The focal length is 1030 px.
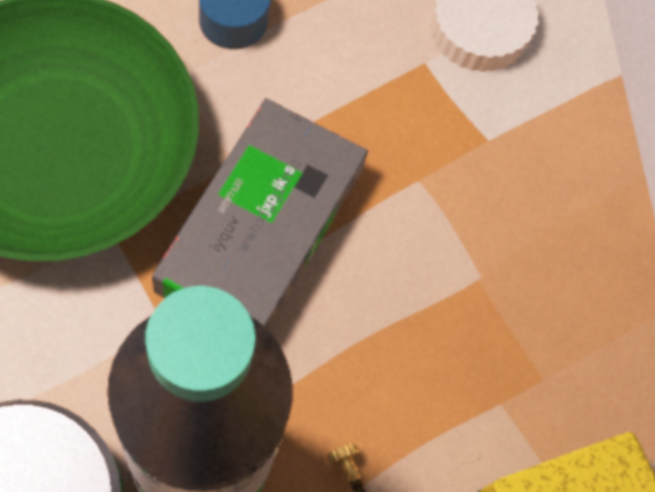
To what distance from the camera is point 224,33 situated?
52.6 centimetres

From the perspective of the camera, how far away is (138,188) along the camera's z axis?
1.623 ft

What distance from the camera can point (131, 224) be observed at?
473 millimetres

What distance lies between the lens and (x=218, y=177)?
485 mm

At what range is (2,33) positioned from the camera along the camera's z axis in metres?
0.51

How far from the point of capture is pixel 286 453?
1.521ft

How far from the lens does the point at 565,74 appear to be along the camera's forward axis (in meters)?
0.56
